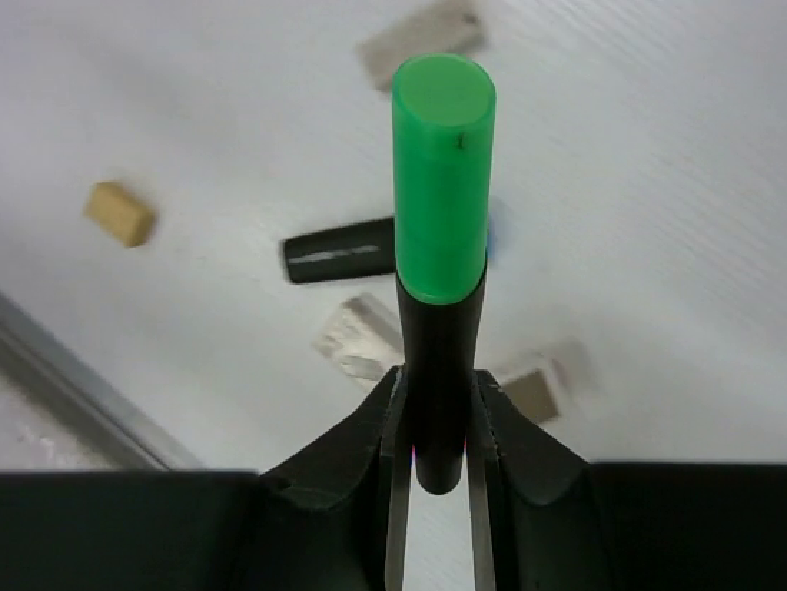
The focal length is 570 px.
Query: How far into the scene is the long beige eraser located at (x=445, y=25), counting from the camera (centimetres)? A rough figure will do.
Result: Maybe 24 cm.
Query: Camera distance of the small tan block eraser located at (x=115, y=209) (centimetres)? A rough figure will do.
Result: Somewhere near 30 cm.
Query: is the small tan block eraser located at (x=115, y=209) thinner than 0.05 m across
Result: Yes.
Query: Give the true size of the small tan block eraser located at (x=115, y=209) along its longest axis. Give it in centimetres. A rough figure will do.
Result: About 4 cm.
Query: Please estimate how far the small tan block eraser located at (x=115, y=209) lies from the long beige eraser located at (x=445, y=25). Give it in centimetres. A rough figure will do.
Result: About 20 cm, straight-line.
